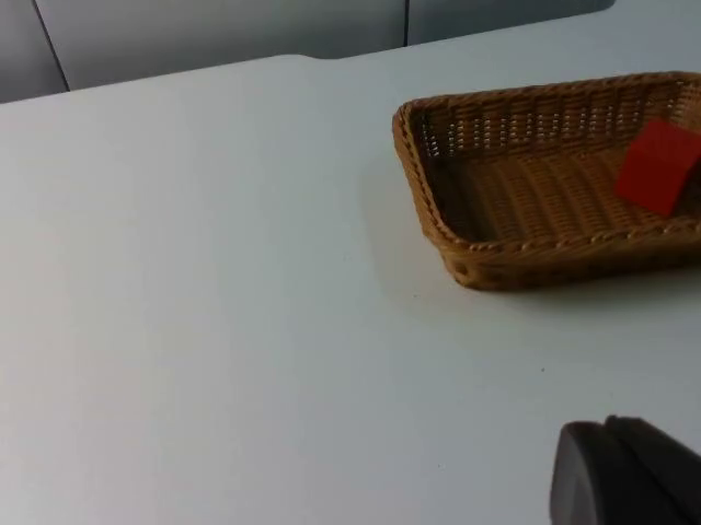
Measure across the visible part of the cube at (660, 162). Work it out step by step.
Actual size ≈ 7.1 cm
Endpoints: (643, 207), (675, 126)
Size in pixels = sqrt((675 - 643)^2 + (207 - 126)^2) = 87 px
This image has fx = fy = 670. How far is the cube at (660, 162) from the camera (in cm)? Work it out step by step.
Depth = focal length * actual size / size in pixels = 670 * 7.1 / 87 = 54.7 cm
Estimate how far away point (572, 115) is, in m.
0.609
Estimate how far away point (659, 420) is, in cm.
43.3
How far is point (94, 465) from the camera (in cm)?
42.8
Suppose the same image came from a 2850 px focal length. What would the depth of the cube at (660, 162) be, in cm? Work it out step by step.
Depth = focal length * actual size / size in pixels = 2850 * 7.1 / 87 = 232.6 cm
